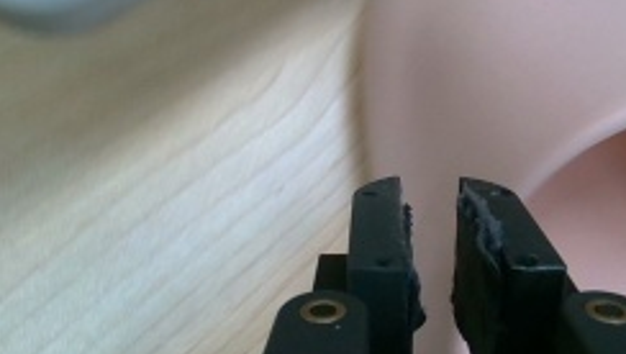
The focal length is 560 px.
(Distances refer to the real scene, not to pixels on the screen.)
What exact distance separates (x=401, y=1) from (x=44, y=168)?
0.387 ft

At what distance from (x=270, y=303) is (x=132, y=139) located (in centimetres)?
6.1

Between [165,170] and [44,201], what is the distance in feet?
0.10

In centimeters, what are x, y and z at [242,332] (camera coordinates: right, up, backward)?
(-1.8, -4.2, -14.9)

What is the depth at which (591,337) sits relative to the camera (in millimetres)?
64

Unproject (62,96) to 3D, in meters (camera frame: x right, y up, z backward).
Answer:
(-0.070, 0.022, -0.166)

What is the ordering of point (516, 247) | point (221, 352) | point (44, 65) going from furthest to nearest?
point (44, 65), point (221, 352), point (516, 247)

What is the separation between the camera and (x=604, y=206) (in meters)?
0.18

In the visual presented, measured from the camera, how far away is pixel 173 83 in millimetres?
174

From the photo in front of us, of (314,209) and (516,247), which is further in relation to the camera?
(314,209)

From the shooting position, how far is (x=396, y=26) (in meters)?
0.18

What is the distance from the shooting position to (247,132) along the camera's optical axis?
172mm

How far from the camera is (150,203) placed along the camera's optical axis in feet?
0.52

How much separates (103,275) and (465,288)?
0.10 m

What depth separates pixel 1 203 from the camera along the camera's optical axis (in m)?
0.15

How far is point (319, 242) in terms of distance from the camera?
0.530ft

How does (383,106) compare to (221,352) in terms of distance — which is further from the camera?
(383,106)

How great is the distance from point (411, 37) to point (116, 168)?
96 mm

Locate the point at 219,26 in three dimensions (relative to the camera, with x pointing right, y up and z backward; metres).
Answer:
(-0.029, 0.047, -0.184)

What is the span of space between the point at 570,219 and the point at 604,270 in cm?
2.0

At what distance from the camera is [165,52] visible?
0.582ft

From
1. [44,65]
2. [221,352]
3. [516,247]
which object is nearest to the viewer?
[516,247]
